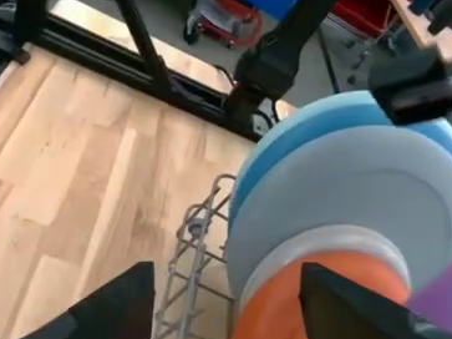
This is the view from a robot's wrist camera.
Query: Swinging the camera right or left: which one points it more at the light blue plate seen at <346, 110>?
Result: Right.
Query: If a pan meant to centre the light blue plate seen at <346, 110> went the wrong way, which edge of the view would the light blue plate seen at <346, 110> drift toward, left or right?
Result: Right.
